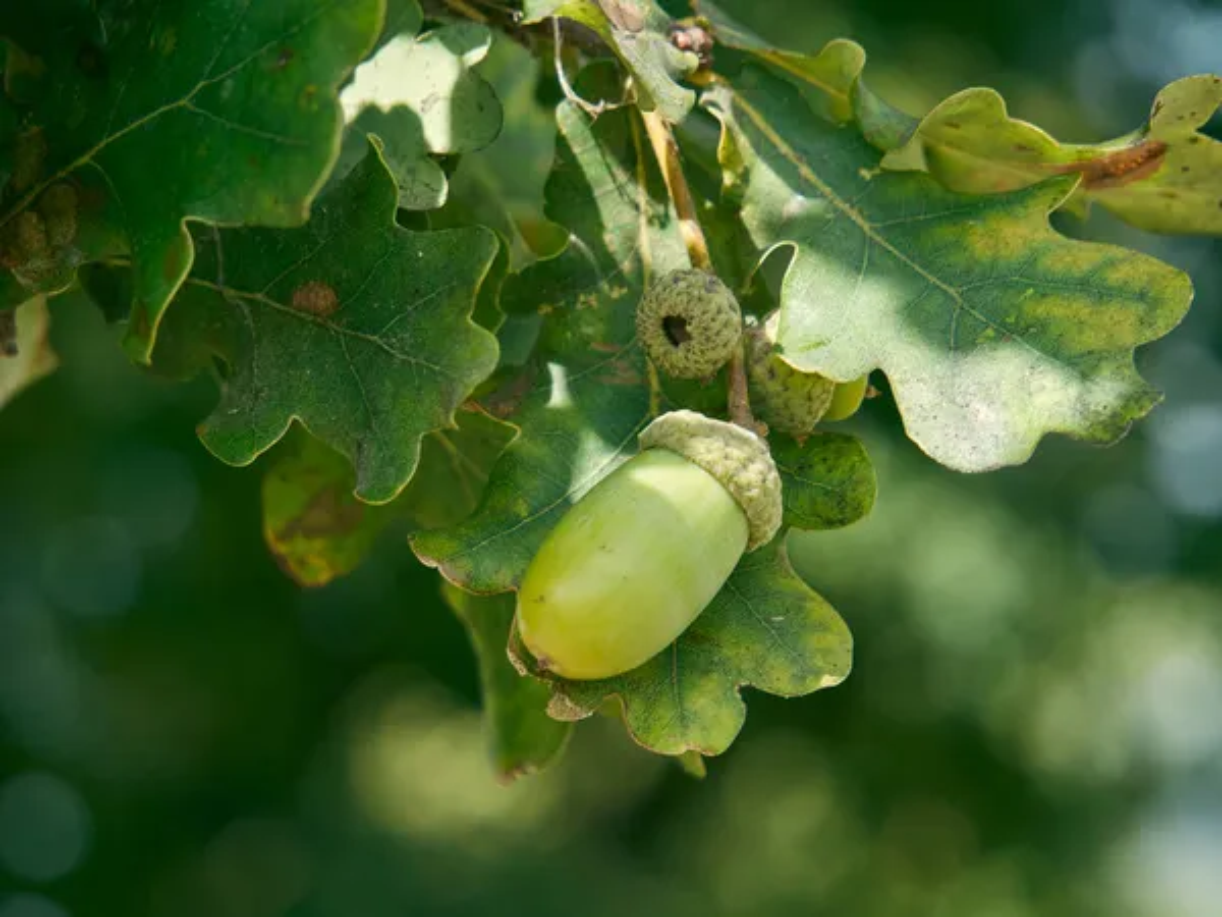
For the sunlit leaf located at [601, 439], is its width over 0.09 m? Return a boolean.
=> False
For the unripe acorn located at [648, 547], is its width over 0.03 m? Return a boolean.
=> False
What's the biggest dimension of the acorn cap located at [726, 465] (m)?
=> 0.016 m
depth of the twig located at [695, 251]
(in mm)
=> 240 mm
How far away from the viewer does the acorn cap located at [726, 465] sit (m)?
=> 0.223 m
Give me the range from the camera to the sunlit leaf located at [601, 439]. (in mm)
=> 238 mm
